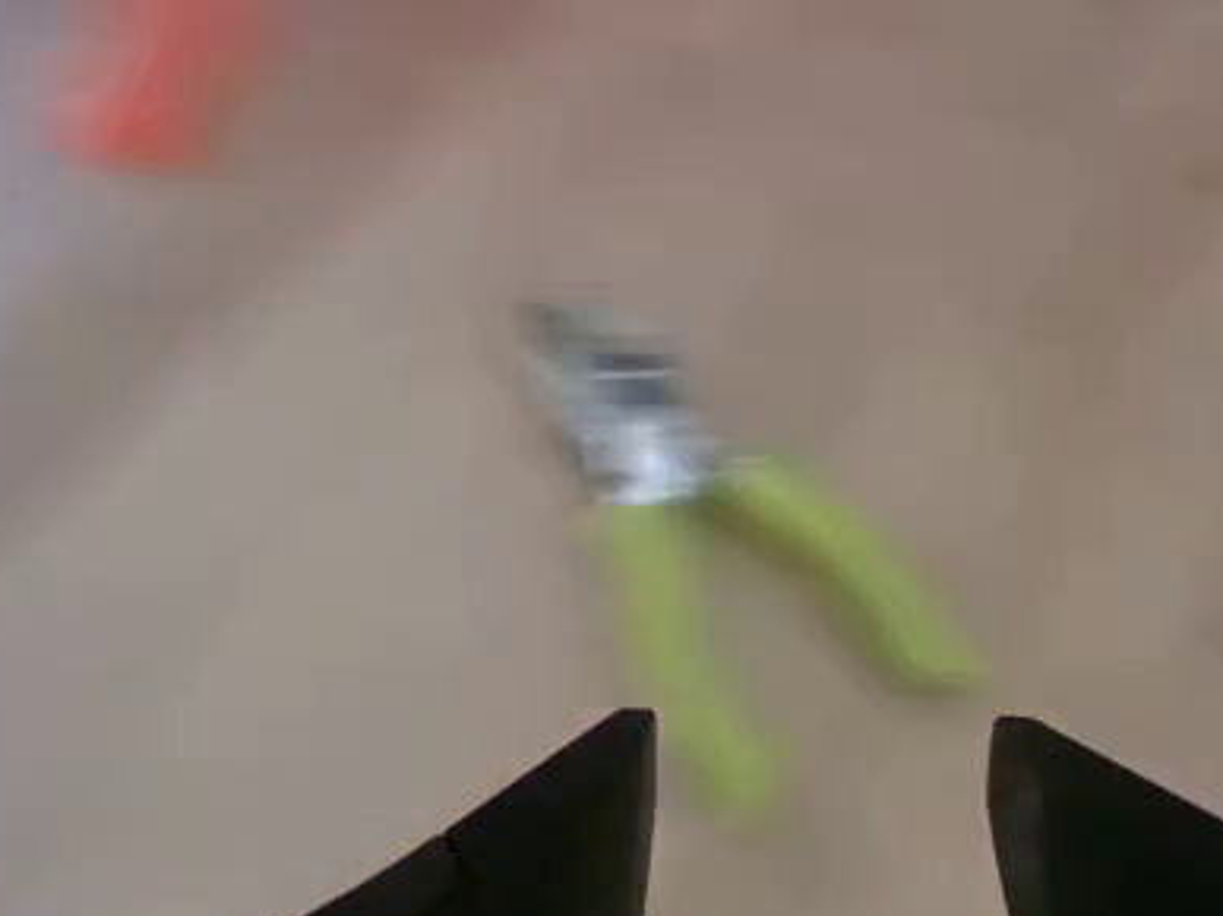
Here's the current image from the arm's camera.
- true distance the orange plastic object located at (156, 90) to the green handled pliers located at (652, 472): 17 cm.
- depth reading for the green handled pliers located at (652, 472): 25 cm.
